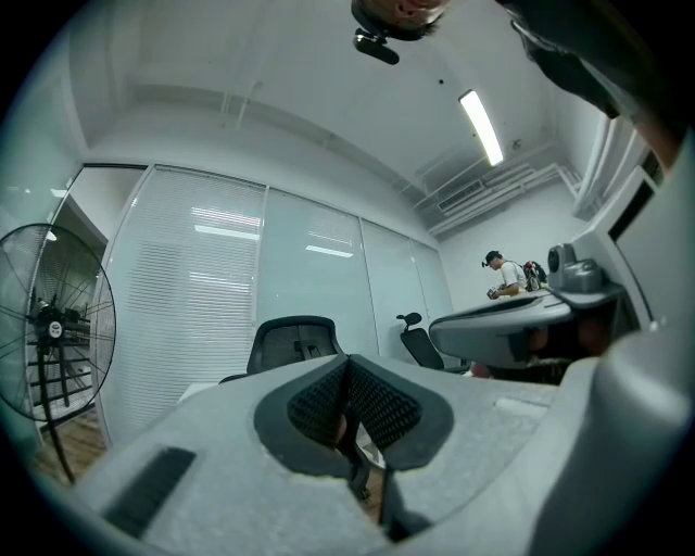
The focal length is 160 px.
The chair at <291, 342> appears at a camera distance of 524 mm.
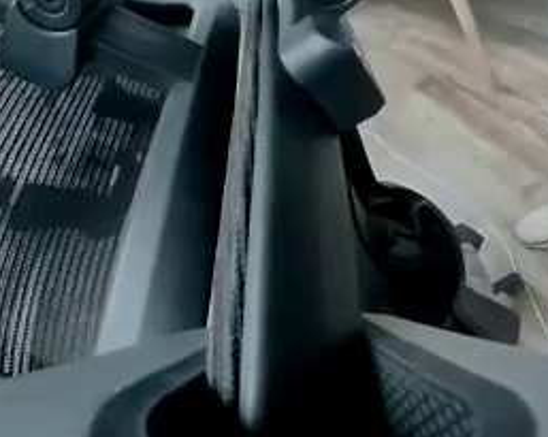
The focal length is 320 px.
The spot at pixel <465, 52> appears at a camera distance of 1167 mm.
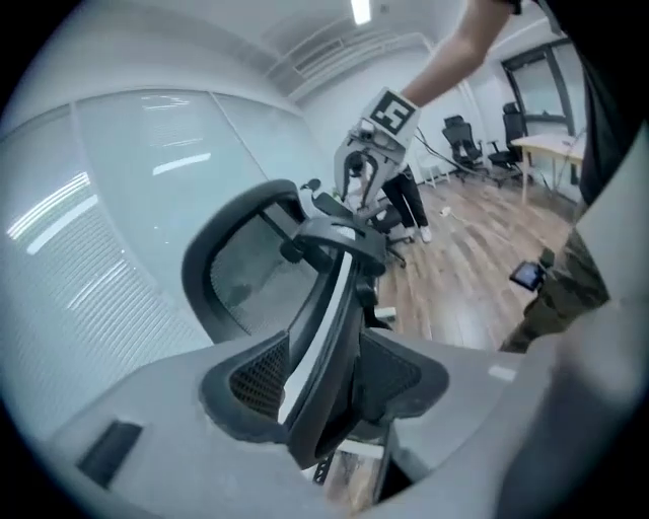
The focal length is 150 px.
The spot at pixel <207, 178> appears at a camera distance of 708 mm.
